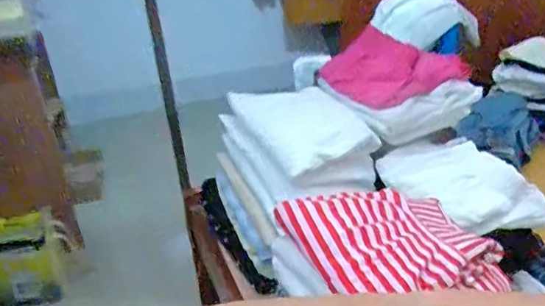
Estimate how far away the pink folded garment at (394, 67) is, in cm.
94.5
